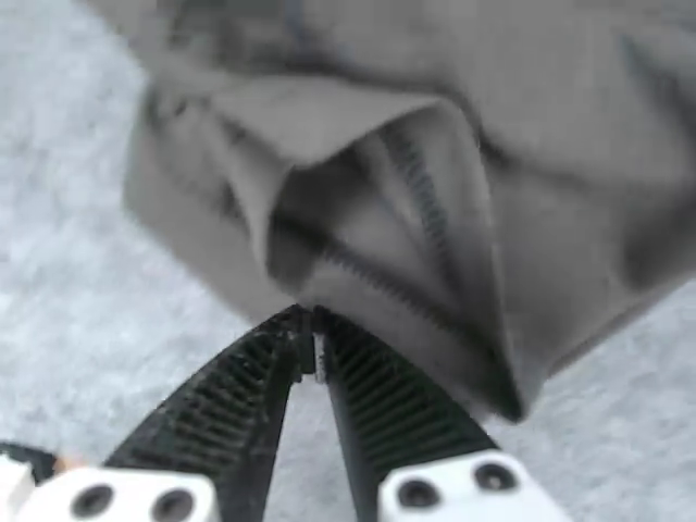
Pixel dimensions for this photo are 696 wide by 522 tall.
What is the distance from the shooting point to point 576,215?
114 millimetres

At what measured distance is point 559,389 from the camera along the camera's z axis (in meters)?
0.139

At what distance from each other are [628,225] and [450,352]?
0.172ft

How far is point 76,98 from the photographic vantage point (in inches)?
4.21

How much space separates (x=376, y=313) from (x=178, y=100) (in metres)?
0.069

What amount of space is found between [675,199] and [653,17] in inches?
1.56

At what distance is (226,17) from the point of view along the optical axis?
0.097m

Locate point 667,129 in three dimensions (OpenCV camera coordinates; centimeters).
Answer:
(6.8, -2.6, 10.4)

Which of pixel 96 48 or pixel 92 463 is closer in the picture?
pixel 96 48

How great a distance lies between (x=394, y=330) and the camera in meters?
0.130

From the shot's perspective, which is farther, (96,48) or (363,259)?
(363,259)

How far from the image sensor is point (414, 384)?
101mm

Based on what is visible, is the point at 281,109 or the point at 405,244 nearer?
the point at 281,109

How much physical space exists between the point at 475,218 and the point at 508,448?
79 mm

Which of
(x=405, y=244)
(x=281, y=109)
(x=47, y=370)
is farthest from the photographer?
(x=47, y=370)

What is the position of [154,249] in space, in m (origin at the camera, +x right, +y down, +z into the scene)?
(-0.047, -0.001, 0.123)

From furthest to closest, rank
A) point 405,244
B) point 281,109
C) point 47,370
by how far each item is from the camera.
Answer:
point 47,370 → point 405,244 → point 281,109

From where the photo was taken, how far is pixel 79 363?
0.465 feet

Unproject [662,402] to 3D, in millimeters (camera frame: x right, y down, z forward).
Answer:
(90, 42, 139)

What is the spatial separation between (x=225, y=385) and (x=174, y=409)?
0.034ft

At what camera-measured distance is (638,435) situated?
14.6cm

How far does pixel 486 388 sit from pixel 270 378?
6.7 centimetres

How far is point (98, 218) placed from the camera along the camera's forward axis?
0.120 m
